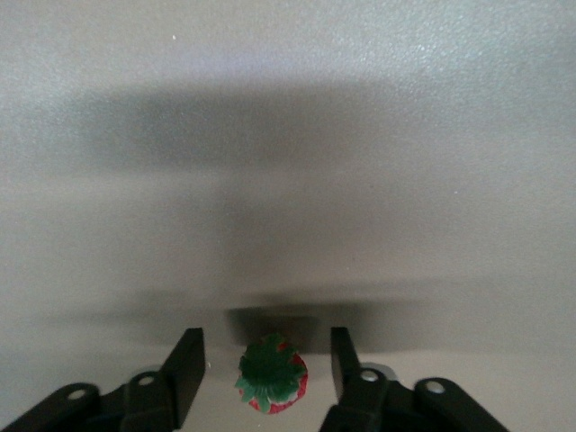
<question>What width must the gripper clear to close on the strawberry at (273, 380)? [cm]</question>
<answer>Roughly 3.0 cm.</answer>
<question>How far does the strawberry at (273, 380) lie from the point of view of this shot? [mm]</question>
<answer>Roughly 151 mm.</answer>
